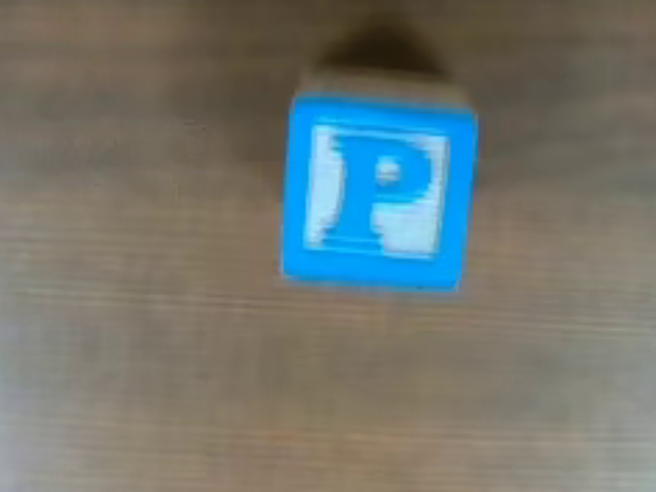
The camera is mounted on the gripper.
1. Given pixel (76, 104) and pixel (54, 487), return the one closer to the camera.
A. pixel (54, 487)
B. pixel (76, 104)
B. pixel (76, 104)
2. How far does the camera sit from pixel (601, 465)?
A. 7.8 inches
B. 14.2 inches
A. 7.8 inches
3. Pixel (54, 487) to pixel (493, 279), how far?
A. 8.4 inches
B. 4.2 inches
C. 2.1 inches
D. 17.0 inches
B. 4.2 inches
4. how far is it pixel (601, 465) to pixel (521, 220)
A. 2.3 inches
B. 3.3 inches
A. 2.3 inches
5. What's the depth of pixel (493, 279) in this frame?
A. 1.5 inches
B. 2.6 inches
C. 7.2 inches
D. 4.3 inches
C. 7.2 inches
